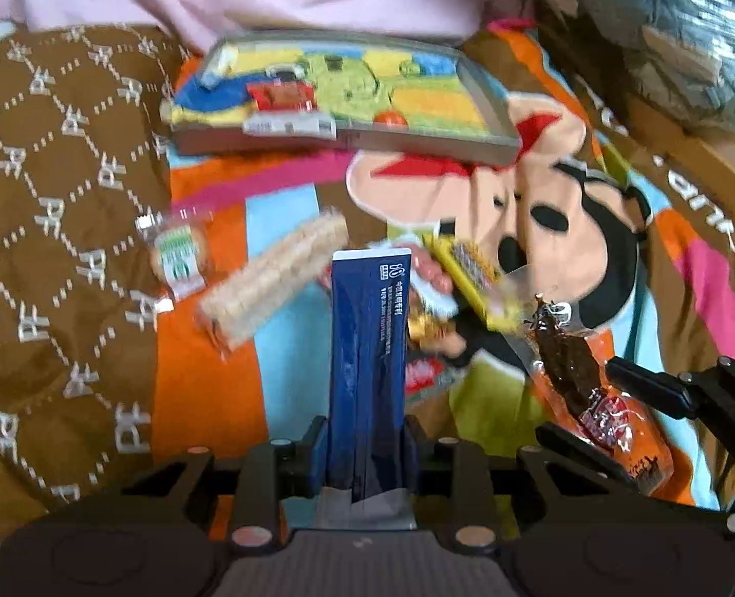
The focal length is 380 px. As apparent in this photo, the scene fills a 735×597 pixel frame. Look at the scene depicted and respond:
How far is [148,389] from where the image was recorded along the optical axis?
0.646ft

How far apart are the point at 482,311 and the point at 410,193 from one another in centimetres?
14.3

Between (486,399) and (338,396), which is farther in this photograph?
(486,399)

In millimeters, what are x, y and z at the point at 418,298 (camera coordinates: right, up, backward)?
(37, 0, -275)

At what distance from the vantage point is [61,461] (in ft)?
0.500

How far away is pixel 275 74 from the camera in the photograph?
1.369 feet

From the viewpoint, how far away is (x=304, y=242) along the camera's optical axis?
10.47 inches

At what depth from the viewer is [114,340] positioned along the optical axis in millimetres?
216

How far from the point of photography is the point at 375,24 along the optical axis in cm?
46.0

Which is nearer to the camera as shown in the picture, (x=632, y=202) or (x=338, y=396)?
(x=338, y=396)

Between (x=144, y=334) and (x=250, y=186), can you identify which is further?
(x=250, y=186)

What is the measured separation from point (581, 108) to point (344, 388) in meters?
0.514

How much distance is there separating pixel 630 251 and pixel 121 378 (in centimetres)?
42.2

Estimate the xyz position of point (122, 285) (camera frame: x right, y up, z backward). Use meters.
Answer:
(-0.188, 0.014, -0.250)

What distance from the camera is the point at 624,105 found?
45.9 cm

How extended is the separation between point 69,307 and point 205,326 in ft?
0.392

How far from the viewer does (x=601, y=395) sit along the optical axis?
0.520ft

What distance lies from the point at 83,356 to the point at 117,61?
31.6 cm

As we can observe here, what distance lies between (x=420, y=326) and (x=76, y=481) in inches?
9.71

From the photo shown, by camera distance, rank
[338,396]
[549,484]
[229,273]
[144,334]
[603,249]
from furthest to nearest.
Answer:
[603,249] > [229,273] > [144,334] > [338,396] > [549,484]

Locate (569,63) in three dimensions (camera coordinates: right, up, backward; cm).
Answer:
(31.6, 38.0, -45.7)

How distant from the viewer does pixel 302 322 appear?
0.271 meters

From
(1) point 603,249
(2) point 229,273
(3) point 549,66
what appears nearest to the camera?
(2) point 229,273
